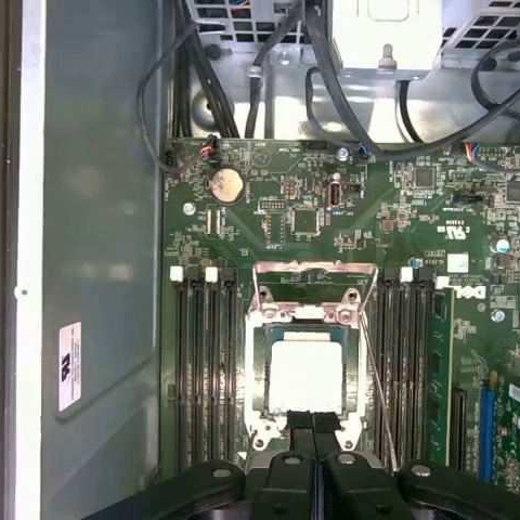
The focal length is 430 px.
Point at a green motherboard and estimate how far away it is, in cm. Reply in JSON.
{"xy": [434, 260], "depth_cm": 27.1}
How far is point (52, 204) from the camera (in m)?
0.14
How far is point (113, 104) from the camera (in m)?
0.19
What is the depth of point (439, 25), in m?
0.19
